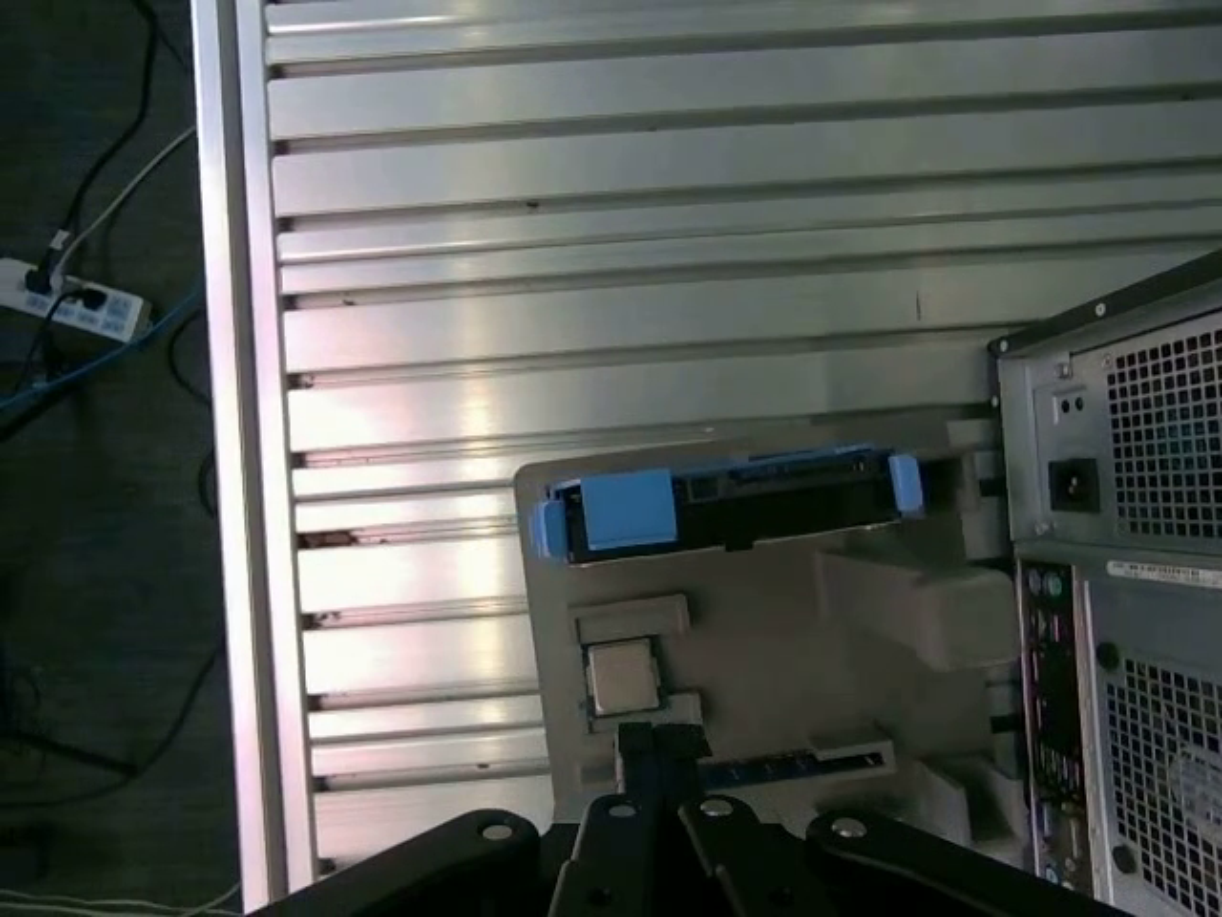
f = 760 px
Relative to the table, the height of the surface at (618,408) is 0 mm.
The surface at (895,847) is 275 mm above the table.
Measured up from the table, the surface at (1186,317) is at 114 mm.
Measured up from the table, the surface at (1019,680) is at 0 mm.
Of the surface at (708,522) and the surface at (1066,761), the surface at (1066,761) is lower.
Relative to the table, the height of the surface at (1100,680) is 68 mm.
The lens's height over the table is 379 mm.
